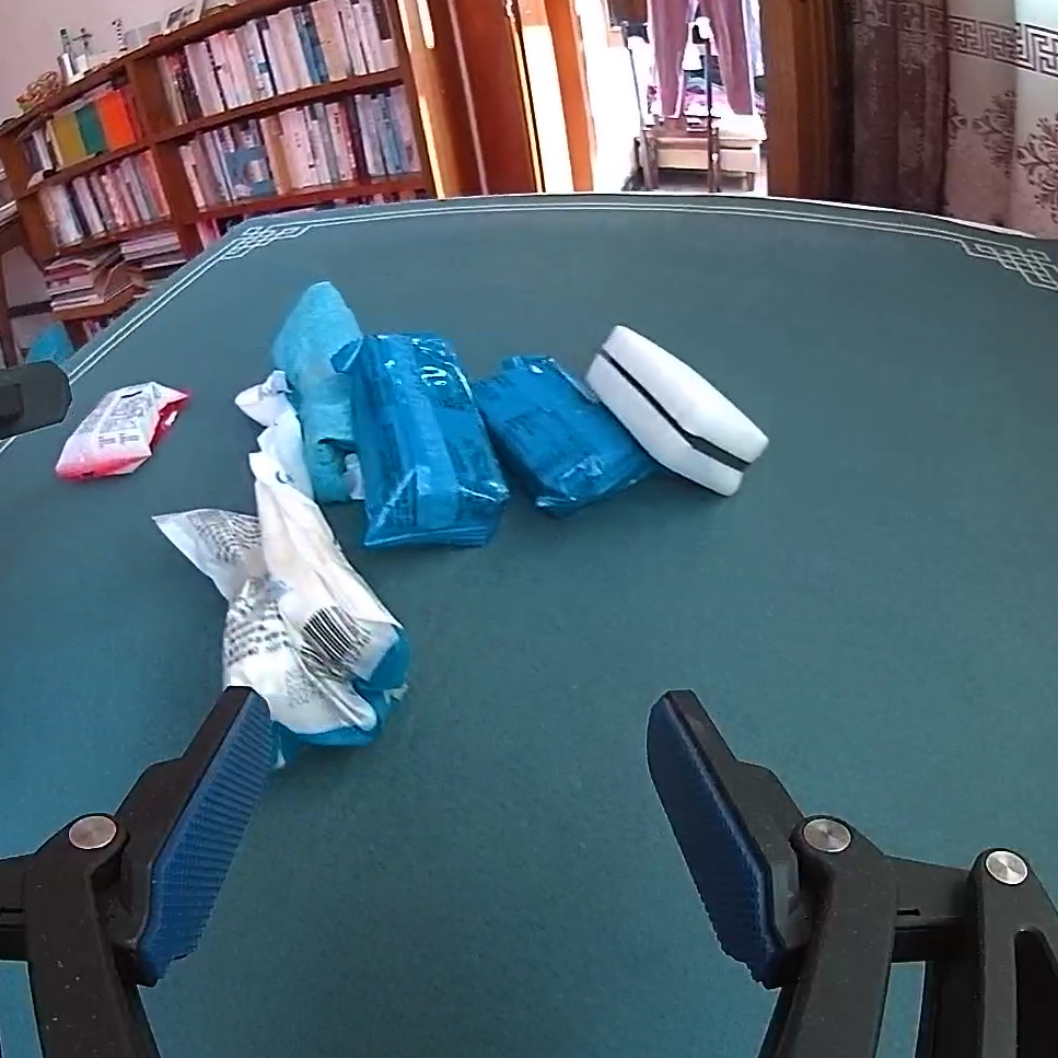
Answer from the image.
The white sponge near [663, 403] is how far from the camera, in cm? approximately 21.5 centimetres
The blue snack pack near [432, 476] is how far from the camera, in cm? approximately 22.4 centimetres
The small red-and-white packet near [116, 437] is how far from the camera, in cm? approximately 31.3 centimetres
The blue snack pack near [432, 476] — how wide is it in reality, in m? approximately 0.047 metres
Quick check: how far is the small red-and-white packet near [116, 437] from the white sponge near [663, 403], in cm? approximately 26.1 centimetres
